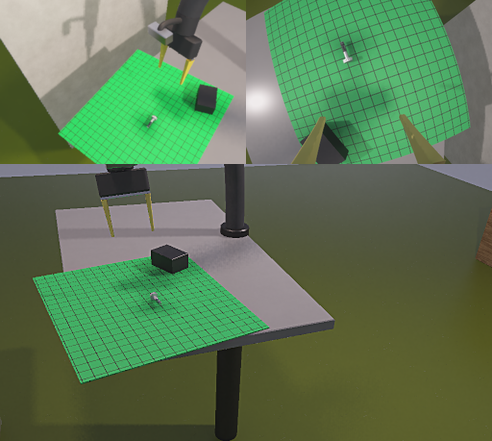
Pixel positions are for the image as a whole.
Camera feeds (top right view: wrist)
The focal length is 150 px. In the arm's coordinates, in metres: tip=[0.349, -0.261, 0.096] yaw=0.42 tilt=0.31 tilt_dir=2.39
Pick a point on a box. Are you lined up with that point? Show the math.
Box: at (329, 150)
Going straight down, the gripper lands at: (367, 100)
Gap right in the picture: about -0.070 m
Gap up in the picture: about -0.089 m
Picture right, in the arm's axes = (cos(yaw), sin(yaw)) = (cos(0.42), sin(0.42)) = (0.913, 0.408)
Picture up, in the arm's axes = (-sin(yaw), cos(yaw)) = (-0.408, 0.913)
Move = gap right * picture right + gap up * picture up = -0.070 * (0.913, 0.408) + (-0.089) * (-0.408, 0.913) = (-0.028, -0.110) m
New position = tip + move = (0.349, -0.261) + (-0.028, -0.110) = (0.321, -0.371) m
Distance to move = sqrt((-0.028)^2 + (-0.110)^2) = 0.114 m
Lined up (within 0.02 m)? 0.114 >= 0.02, so no
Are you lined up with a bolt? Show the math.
Bolt: at (345, 53)
Going straight down, the gripper lands at: (367, 100)
Gap right in the picture: about -0.039 m
Gap up in the picture: about 0.092 m
Picture right, in the arm's axes = (cos(yaw), sin(yaw)) = (cos(0.42), sin(0.42)) = (0.913, 0.408)
Picture up, in the arm's axes = (-sin(yaw), cos(yaw)) = (-0.408, 0.913)
Move = gap right * picture right + gap up * picture up = -0.039 * (0.913, 0.408) + 0.092 * (-0.408, 0.913) = (-0.073, 0.068) m
New position = tip + move = (0.349, -0.261) + (-0.073, 0.068) = (0.276, -0.193) m
Distance to move = sqrt((-0.073)^2 + 0.068^2) = 0.100 m
Lined up (within 0.02 m)? 0.100 >= 0.02, so no
